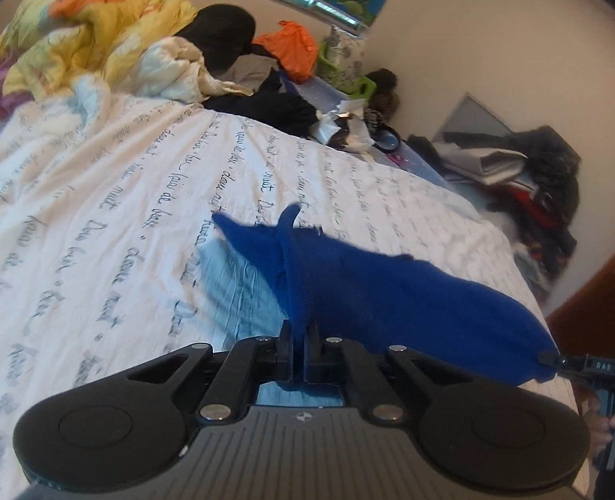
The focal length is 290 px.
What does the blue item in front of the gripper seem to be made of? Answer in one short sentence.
It seems to be made of soft fabric.
How far away does the surface at (162, 311) sit from the point where this was shot? [mm] Answer in JSON.
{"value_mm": 248}
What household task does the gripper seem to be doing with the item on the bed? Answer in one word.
Folding
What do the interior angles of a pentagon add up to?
540 degrees
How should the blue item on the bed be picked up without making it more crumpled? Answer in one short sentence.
Grip it gently by two corners or edges and lift it slowly so it hangs flat.
For my depth test, please say which of the green basket at pixel (364, 88) and the surface at (272, 53) is the farther object. Answer in JSON.
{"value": "green basket at pixel (364, 88)"}
